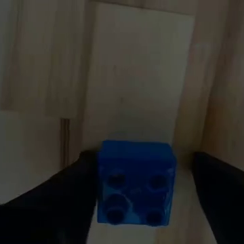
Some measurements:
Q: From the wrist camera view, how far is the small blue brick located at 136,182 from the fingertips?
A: About 0.03 meters
